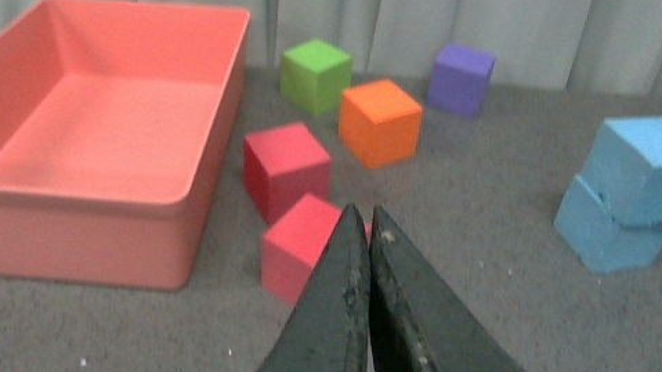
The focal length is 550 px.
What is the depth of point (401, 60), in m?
0.719
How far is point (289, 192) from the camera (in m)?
0.474
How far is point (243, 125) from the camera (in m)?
0.618
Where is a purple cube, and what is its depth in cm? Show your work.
Position in the image: (462, 68)
Opposite edges: (450, 111), (469, 47)
Size in pixels = √((469 − 450)² + (111 − 47)²) = 67 px
Physical size ≈ 8.0 cm
Depth = focal length × physical size / size in pixels = 550 × 8.0 / 67 = 65.7 cm
